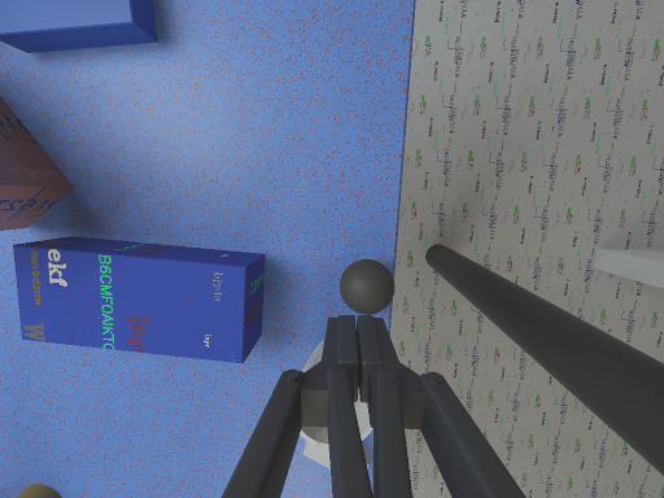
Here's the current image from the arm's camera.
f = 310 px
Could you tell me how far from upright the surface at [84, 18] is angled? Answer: 89 deg.
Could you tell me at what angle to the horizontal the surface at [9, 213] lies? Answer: 90 deg.
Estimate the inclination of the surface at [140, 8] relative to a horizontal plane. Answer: 90 deg.
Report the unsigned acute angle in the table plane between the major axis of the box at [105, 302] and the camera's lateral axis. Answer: 5 deg.
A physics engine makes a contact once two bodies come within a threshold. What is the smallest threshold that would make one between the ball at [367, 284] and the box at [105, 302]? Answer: 6.1 cm.
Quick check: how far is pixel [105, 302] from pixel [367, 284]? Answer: 17.7 cm.
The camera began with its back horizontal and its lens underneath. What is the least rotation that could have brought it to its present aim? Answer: 10 deg.
